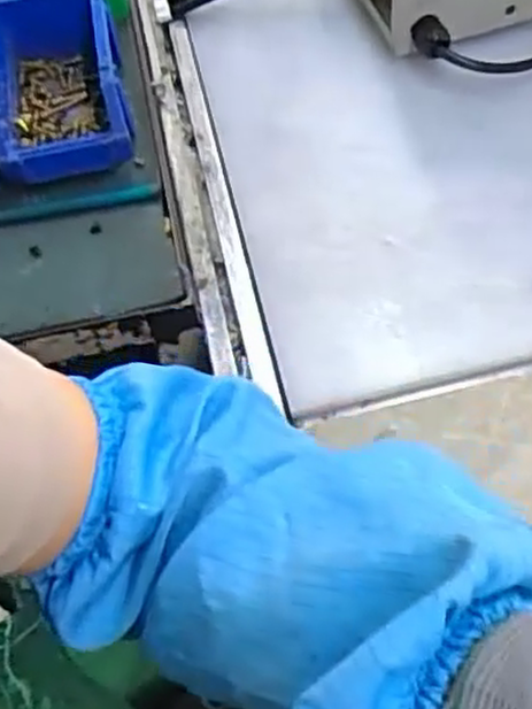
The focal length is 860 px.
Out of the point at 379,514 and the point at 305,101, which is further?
the point at 305,101

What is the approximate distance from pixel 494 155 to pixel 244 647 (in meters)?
0.503

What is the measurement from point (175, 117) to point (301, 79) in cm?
11.5

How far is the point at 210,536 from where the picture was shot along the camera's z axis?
0.285m

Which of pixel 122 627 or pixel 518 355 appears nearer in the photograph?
pixel 122 627

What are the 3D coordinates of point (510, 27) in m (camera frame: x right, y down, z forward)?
(0.218, -0.291, 0.737)

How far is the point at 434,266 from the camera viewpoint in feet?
2.009

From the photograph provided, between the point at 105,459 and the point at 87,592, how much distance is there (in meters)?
0.046

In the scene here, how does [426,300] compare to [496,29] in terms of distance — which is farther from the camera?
[496,29]

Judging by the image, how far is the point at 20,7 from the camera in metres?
0.701

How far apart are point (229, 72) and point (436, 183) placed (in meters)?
0.226

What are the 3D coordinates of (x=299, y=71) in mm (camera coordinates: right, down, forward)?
(29, -249, 738)

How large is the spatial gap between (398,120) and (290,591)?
523 mm

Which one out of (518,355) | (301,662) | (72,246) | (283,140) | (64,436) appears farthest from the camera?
(283,140)

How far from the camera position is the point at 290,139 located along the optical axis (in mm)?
703

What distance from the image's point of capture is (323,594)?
252 mm

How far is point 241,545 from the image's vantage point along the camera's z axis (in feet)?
0.921

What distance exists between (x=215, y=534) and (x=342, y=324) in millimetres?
329

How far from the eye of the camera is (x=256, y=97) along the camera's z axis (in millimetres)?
729

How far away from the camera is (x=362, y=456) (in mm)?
293

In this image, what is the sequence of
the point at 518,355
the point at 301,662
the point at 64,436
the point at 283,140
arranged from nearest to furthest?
1. the point at 301,662
2. the point at 64,436
3. the point at 518,355
4. the point at 283,140

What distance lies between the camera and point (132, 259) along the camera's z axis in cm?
62.0

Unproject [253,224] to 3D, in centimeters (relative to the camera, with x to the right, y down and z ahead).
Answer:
(-0.9, -9.9, 64.6)
